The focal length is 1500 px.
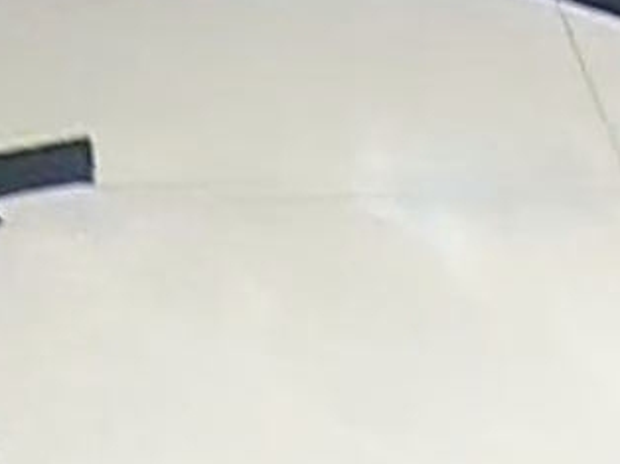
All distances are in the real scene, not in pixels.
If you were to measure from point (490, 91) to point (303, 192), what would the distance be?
14.3 cm

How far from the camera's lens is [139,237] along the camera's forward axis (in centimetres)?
87.9

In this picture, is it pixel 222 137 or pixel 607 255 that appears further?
pixel 222 137

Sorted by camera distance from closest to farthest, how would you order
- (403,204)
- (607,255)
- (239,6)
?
(607,255), (403,204), (239,6)

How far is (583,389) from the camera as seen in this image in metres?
0.737

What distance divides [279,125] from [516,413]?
0.313 metres

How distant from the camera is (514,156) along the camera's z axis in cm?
94.1

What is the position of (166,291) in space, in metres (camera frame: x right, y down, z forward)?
(-0.080, 0.033, 0.839)

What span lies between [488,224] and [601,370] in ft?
0.537

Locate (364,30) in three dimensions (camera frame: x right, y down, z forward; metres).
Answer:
(0.037, -0.135, 1.019)

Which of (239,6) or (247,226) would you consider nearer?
(247,226)

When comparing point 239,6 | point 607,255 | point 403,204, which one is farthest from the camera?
point 239,6

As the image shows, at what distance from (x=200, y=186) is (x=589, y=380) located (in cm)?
30.2

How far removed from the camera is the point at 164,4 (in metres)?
1.023

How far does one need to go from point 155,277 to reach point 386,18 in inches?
10.98

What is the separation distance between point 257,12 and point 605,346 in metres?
0.383

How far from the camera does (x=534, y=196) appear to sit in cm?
90.1

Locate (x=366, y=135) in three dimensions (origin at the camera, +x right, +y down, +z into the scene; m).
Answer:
(0.036, -0.062, 0.969)

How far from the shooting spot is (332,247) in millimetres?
888

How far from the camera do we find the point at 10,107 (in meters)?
0.936

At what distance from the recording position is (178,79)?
98.2 cm

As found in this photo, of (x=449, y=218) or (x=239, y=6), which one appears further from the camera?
(x=239, y=6)

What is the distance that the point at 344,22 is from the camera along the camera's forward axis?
102.5 cm
